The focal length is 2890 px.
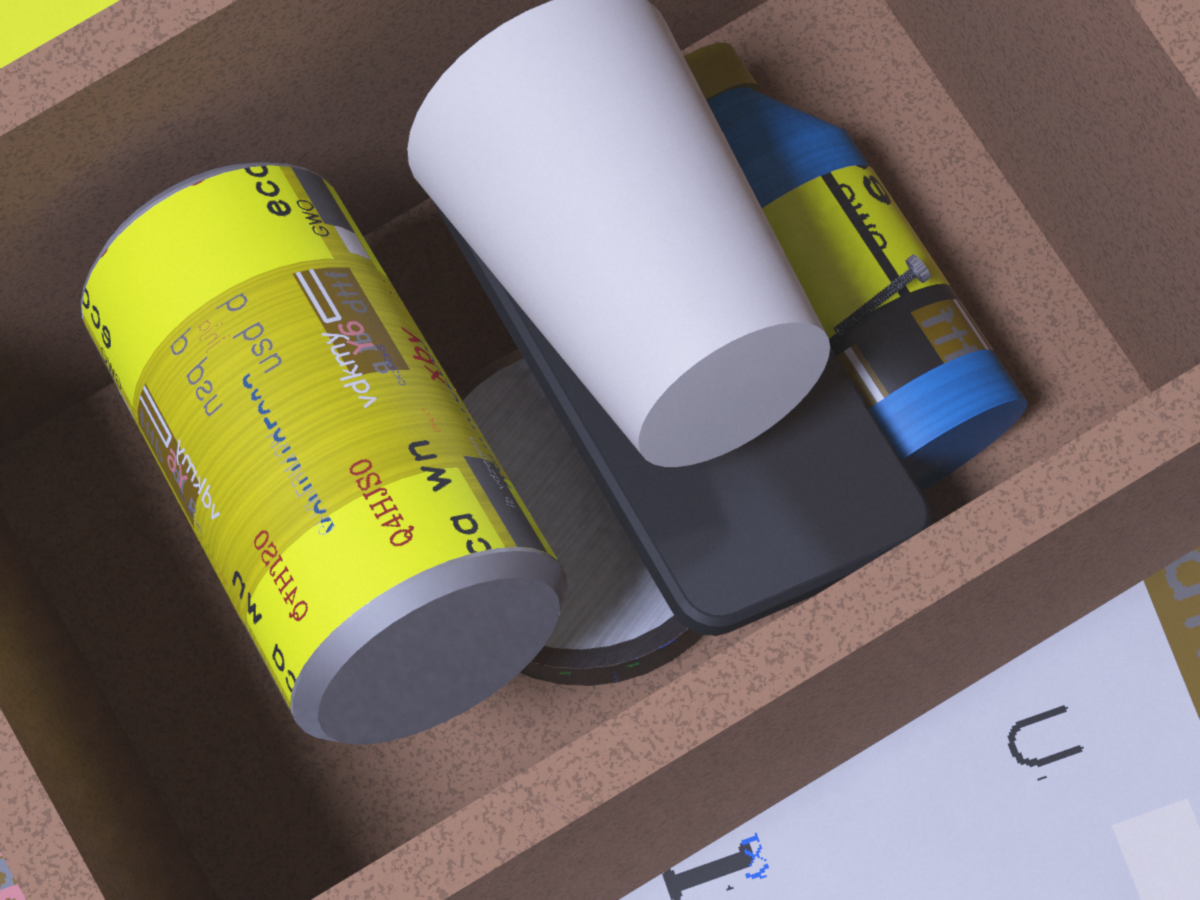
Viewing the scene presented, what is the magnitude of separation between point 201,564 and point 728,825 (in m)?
0.15

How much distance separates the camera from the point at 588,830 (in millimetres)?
589

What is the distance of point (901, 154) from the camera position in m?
0.77

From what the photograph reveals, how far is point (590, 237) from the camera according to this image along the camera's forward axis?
0.62 m

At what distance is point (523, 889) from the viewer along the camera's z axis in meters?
0.61

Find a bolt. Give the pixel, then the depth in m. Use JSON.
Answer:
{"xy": [886, 293], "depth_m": 0.701}

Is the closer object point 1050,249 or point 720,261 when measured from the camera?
point 720,261

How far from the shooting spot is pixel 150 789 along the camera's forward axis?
728 millimetres

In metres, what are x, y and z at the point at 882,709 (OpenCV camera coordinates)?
(0.067, 0.061, 0.680)

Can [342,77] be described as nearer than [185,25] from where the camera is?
No

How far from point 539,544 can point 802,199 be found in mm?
142

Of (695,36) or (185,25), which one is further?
(695,36)

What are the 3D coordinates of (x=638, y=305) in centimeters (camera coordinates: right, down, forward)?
(0.8, -3.1, 61.3)

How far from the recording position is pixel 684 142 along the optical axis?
0.63 meters

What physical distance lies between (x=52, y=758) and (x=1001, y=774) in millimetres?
252

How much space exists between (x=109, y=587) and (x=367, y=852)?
0.322ft

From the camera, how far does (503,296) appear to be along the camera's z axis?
2.233ft

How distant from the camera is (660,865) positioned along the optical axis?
713mm
